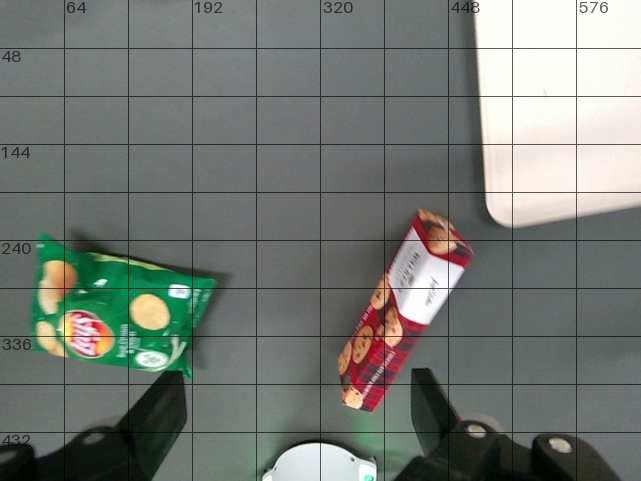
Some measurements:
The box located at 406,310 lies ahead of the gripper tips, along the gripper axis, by 22 centimetres.
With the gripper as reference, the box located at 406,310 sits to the right.
